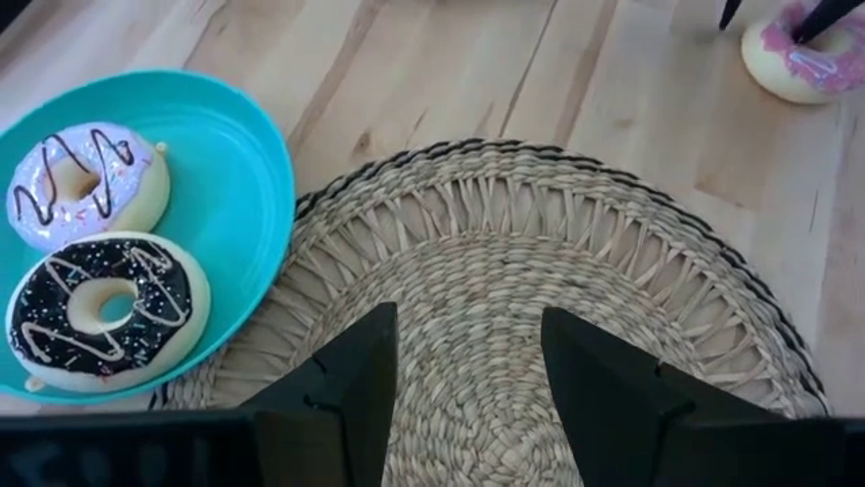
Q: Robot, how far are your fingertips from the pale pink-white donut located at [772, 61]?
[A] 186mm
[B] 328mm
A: B
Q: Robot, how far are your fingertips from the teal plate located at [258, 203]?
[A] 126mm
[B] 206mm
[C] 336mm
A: B
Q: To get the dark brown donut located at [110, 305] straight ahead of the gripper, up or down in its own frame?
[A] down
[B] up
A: A
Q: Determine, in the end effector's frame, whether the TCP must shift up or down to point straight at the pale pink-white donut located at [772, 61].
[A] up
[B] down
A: A
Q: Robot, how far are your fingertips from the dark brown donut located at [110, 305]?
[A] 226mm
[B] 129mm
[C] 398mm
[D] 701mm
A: A
